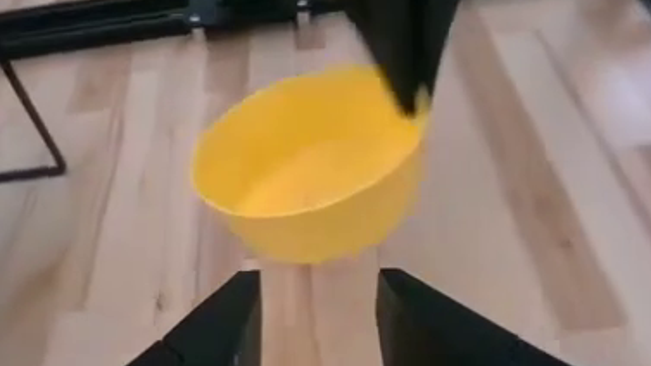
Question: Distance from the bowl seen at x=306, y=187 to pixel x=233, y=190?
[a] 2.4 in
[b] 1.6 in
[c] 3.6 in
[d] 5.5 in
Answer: [b] 1.6 in

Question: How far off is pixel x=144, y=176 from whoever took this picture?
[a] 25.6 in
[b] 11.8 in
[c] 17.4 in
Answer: [c] 17.4 in

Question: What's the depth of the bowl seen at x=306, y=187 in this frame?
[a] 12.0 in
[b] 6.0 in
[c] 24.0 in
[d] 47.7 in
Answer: [a] 12.0 in

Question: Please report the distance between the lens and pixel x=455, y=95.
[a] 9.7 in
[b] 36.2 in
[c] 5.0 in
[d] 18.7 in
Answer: [d] 18.7 in

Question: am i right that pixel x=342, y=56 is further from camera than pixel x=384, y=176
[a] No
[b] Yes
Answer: [b] Yes

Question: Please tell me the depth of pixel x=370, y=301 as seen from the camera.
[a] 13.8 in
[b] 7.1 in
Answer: [a] 13.8 in

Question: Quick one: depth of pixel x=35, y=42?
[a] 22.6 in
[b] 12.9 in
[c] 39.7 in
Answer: [a] 22.6 in

